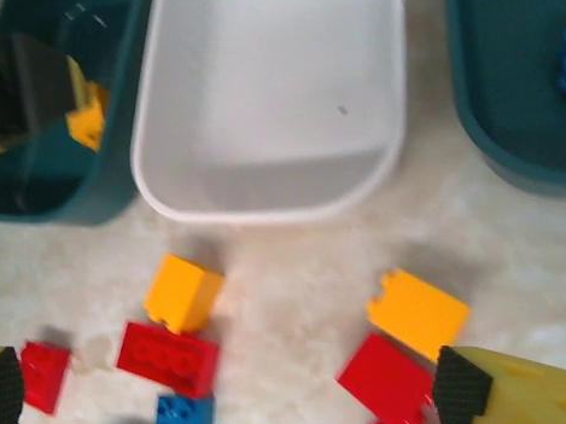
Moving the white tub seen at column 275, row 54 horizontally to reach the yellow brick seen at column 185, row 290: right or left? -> left
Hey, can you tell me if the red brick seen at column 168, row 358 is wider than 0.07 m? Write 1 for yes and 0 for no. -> 0
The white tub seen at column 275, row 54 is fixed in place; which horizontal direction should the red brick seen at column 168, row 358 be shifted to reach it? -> right
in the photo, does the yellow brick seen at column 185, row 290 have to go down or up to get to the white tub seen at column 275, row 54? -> up
